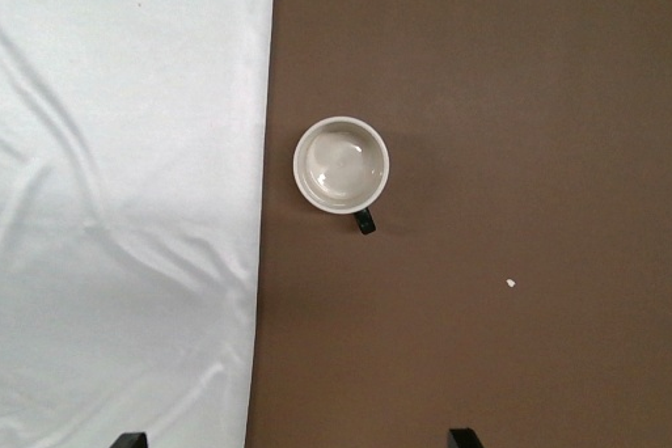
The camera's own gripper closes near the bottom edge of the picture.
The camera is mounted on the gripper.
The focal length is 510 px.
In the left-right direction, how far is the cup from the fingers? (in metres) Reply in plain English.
Around 0.023 metres to the right.
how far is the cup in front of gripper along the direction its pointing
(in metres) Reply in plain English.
Roughly 0.433 metres.
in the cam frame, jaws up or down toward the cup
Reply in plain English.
Up from the camera's view.
